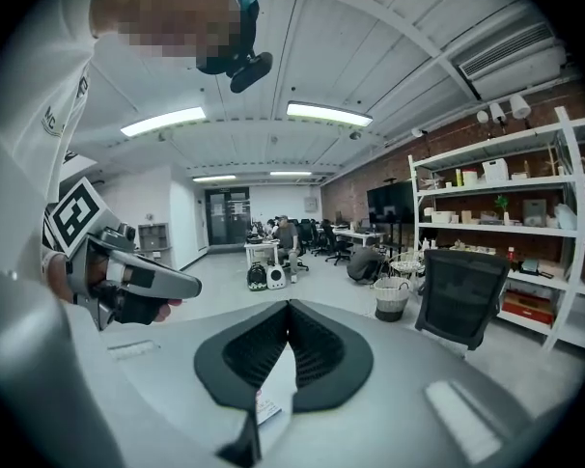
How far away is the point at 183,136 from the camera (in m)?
1.77

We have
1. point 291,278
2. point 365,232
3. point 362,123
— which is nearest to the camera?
point 362,123

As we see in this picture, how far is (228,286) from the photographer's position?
2.37 m

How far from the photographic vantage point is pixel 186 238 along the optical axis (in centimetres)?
342.8

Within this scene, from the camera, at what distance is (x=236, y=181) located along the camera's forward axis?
170.31 inches

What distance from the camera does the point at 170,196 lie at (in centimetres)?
268.3

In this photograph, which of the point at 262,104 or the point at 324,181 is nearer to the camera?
the point at 262,104

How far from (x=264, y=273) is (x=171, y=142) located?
2927 millimetres

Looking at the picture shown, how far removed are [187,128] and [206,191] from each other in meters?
2.96

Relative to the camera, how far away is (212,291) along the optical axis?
7.041 feet

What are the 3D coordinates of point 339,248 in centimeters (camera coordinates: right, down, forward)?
(103.5, 32.2, 313.6)

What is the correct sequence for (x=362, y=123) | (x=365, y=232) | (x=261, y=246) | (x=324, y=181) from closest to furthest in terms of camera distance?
1. (x=362, y=123)
2. (x=261, y=246)
3. (x=365, y=232)
4. (x=324, y=181)

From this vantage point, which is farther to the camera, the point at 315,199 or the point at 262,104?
the point at 315,199

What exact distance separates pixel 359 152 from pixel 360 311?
3.48 m

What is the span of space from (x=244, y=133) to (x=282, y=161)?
1.56 m

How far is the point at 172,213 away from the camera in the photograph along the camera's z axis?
2.78 meters

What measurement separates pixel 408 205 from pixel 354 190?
1.92m

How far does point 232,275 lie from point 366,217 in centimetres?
334.2

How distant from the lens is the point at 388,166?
247.6 centimetres

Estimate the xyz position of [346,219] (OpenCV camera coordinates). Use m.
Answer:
(1.581, -0.424, 4.148)

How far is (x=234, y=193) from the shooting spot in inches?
173.74

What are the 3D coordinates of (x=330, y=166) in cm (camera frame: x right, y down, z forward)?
(114.2, -201.4, 403.9)

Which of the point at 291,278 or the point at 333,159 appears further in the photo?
the point at 333,159
